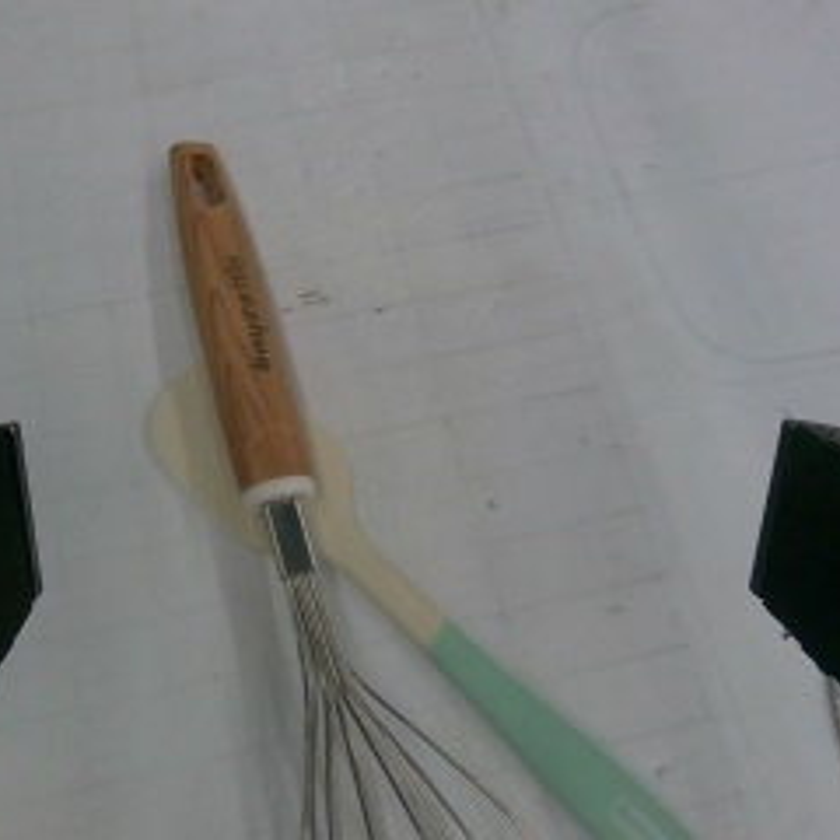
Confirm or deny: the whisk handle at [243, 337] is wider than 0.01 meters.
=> Yep.
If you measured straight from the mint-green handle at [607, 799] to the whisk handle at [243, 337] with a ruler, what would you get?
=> Around 0.15 meters.
